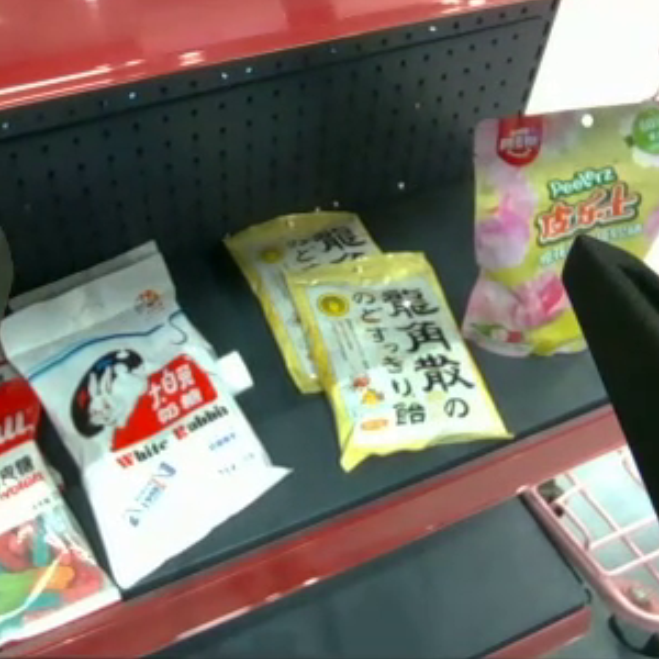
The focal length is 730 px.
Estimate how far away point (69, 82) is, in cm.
18.5
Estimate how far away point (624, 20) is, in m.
0.71
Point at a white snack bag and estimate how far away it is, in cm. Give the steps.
Position in the image: (110, 352)
Edges: (82, 287), (206, 535)
Span in the image = sqrt((206 - 82)^2 + (535 - 287)^2) = 277 px
Actual span ≈ 21.2 cm
Distance from the camera = focal length * actual span / span in the image = 730 * 21.2 / 277 = 55.9 cm
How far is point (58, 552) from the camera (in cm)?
47.2
